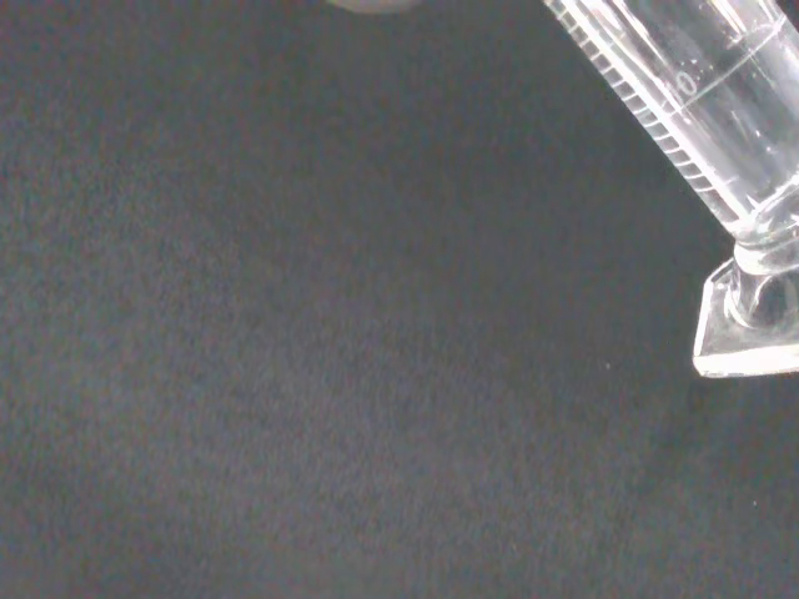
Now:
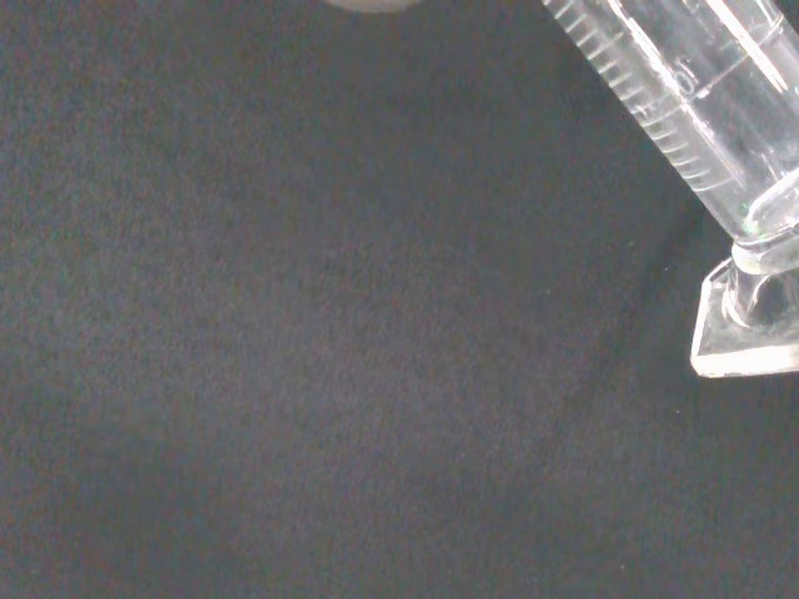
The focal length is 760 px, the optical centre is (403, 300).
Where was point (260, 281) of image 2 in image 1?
[300, 348]
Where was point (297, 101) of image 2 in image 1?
[345, 164]
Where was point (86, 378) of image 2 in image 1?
[115, 449]
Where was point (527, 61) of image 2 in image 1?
[583, 124]
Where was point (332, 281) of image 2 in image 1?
[375, 350]
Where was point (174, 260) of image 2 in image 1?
[212, 325]
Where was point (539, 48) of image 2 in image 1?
[596, 110]
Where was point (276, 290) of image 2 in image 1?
[316, 358]
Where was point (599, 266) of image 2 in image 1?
[663, 339]
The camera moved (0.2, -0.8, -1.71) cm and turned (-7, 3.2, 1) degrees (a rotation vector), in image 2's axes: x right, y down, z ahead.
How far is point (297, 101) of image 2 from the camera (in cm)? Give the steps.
In image 1: (345, 164)
Lens distortion: small
Corrected for the turn = (345, 164) rotated by (7, -3.2, -1) degrees = (296, 66)
Parallax in y = 66 - 101 = -35 px
Pixels from centre = 66 - 300 = -234 px
Depth = (focal length · move down - pixels from centre · move ahead) / parallax = (760 · (-0.8) - (-234) · (-1.71)) / (-35) = (-608 - 400.14) / (-35) = -1008.14 / (-35) = 28.8 cm
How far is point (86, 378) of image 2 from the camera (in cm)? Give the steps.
In image 1: (115, 449)
Lens distortion: small
Corrected for the turn = (115, 449) rotated by (7, -3.2, -1) degrees = (73, 362)
Parallax in y = 362 - 378 = -16 px
Pixels from centre = 362 - 300 = 62 px
Depth = (focal length · move down - pixels from centre · move ahead) / parallax = (760 · (-0.8) - 62 · (-1.71)) / (-16) = (-608 - (-106.02)) / (-16) = -501.98 / (-16) = 31.4 cm
